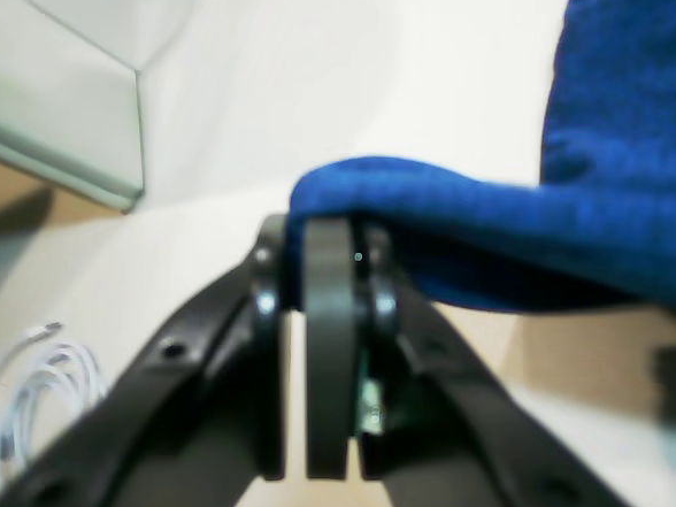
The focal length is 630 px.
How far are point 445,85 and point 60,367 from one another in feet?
0.877

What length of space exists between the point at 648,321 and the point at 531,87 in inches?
3.38

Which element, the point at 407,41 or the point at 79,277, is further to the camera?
the point at 79,277

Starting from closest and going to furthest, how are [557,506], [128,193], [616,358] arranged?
[557,506] → [616,358] → [128,193]

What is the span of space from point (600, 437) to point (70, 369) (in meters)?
0.289

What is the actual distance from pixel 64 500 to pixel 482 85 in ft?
0.657

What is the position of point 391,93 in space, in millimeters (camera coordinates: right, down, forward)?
(21, -63, 255)

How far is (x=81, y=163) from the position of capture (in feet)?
1.078

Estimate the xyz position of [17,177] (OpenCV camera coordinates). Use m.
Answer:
(-0.256, -0.060, 0.492)

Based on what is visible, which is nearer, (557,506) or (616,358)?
(557,506)

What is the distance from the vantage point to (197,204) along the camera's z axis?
0.324 m

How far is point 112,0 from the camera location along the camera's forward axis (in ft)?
1.345

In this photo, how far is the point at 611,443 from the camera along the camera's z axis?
0.165 metres

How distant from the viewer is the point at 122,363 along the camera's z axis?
324mm

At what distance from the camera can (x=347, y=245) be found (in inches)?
4.17

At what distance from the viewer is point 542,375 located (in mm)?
182

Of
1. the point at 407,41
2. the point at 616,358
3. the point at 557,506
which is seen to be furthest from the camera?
the point at 407,41

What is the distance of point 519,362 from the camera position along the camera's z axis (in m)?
0.187

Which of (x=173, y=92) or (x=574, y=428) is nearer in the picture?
(x=574, y=428)

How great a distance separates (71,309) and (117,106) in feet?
0.413

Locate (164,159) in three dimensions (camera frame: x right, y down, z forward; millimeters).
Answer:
(-100, -54, 359)

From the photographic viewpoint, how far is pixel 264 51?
0.324 metres

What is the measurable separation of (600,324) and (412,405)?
0.363 feet
